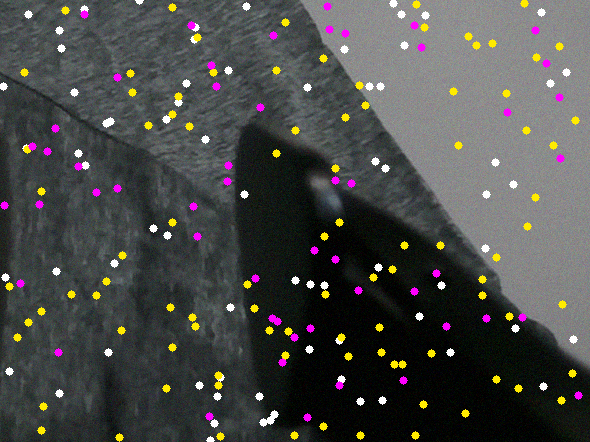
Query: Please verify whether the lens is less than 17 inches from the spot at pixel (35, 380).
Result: yes
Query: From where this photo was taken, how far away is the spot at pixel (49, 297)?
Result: I'd say 10.2 inches.
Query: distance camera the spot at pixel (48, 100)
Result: 11.2 inches, roughly.
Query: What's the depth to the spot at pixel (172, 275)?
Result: About 10.6 inches from the camera.
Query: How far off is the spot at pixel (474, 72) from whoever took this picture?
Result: It's roughly 12.1 inches from the lens.
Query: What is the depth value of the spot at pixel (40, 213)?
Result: Depth: 10.6 inches.
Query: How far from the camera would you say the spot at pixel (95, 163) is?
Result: About 10.9 inches from the camera.
